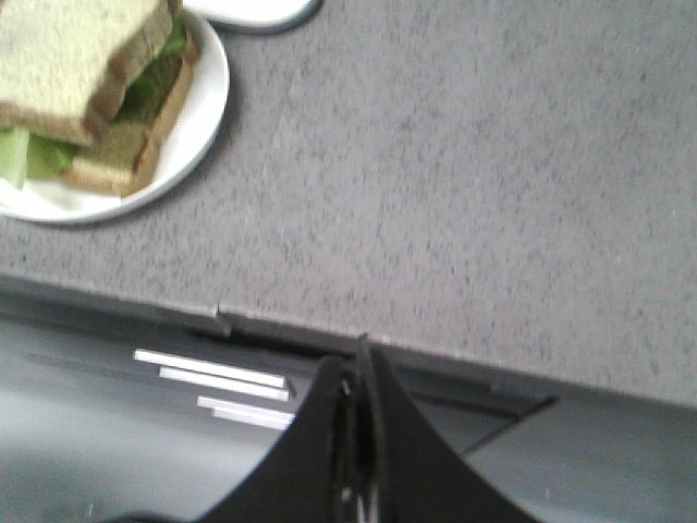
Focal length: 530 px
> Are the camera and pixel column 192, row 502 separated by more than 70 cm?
yes
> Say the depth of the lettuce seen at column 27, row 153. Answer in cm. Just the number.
29.7
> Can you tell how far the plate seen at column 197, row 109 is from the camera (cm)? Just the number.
35.5
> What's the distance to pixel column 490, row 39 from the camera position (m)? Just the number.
0.391
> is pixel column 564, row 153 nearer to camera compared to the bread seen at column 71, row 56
no
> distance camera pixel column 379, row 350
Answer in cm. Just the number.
30.2
